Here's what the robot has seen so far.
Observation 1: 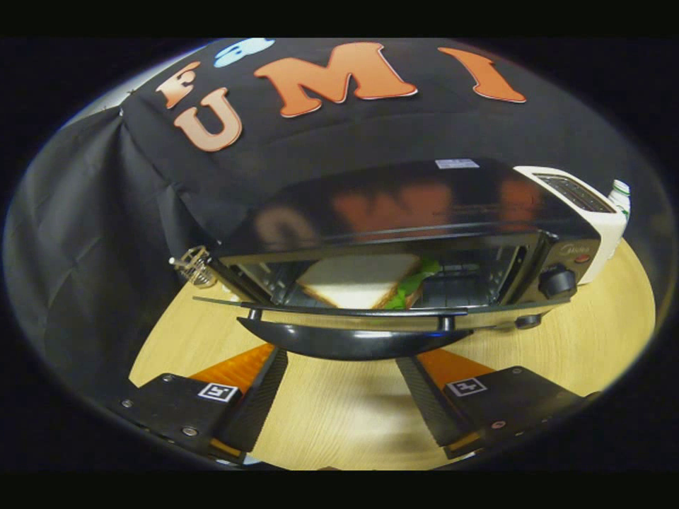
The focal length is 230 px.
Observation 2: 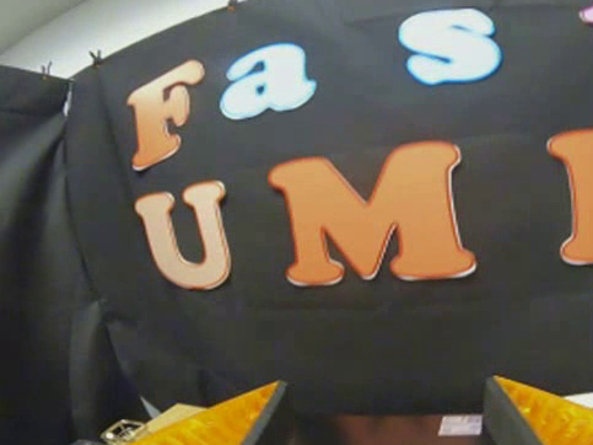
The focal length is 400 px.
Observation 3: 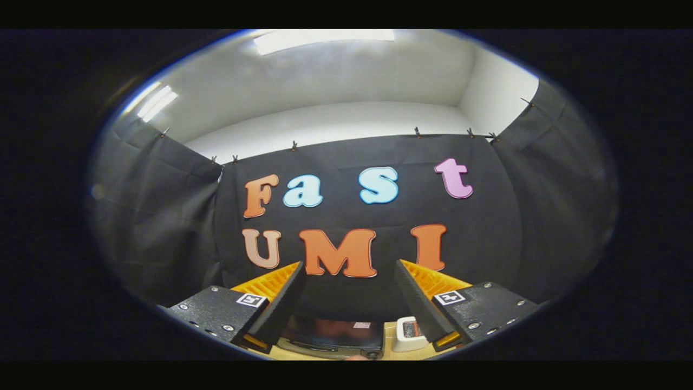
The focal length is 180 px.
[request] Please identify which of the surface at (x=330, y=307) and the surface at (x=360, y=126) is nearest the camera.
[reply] The surface at (x=330, y=307).
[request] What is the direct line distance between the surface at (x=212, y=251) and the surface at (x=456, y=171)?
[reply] 1651mm.
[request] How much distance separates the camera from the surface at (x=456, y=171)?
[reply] 829mm.
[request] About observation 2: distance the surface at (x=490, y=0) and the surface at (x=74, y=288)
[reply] 1399mm.
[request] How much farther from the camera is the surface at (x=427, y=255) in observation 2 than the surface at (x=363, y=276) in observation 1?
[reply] 421mm.
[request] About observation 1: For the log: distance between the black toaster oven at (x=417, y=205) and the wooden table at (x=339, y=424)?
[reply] 299mm.
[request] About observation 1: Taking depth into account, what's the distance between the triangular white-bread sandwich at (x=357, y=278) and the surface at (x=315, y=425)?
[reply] 226mm.
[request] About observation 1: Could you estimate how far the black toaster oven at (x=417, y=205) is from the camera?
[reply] 204mm.
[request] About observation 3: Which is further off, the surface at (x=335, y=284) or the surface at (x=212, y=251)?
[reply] The surface at (x=212, y=251).
